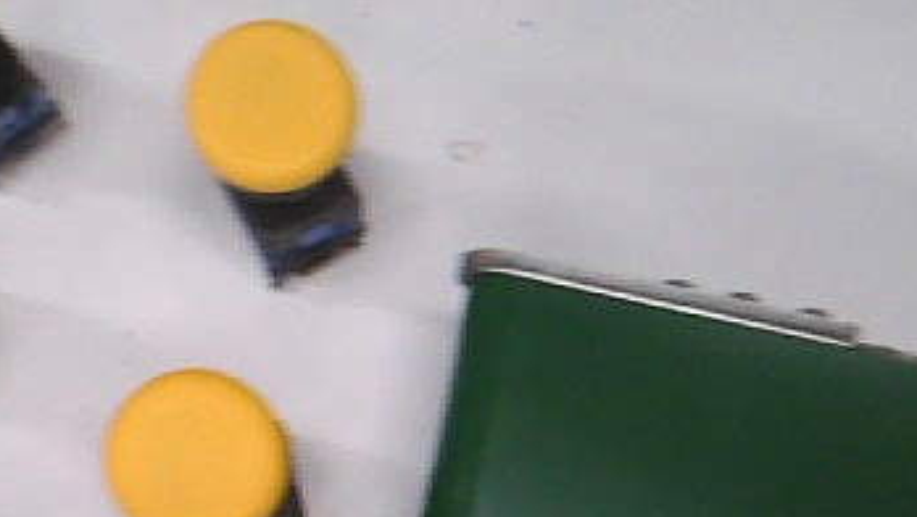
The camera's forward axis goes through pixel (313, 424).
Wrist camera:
**Question:** Write the position of the yellow button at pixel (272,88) relative to the camera as x, y, z, in m, using the axes x right, y down, z forward.
**Answer:** (-0.009, -0.072, 0.277)

